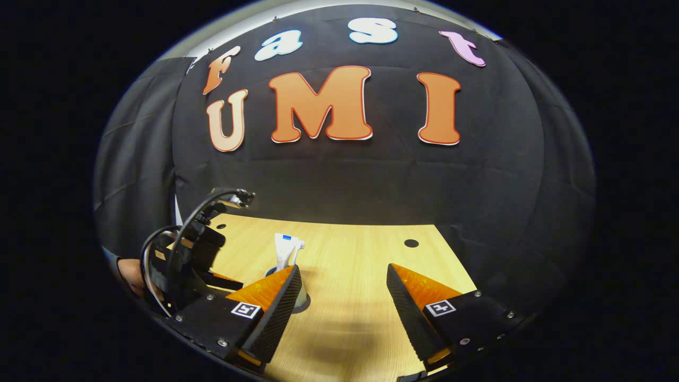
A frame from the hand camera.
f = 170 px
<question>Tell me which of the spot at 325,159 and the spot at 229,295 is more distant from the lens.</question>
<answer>the spot at 325,159</answer>
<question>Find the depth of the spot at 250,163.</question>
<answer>64.0 centimeters</answer>
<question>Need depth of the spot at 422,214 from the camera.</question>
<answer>60.0 centimeters</answer>
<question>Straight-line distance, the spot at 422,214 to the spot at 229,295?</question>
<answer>65.4 centimeters</answer>
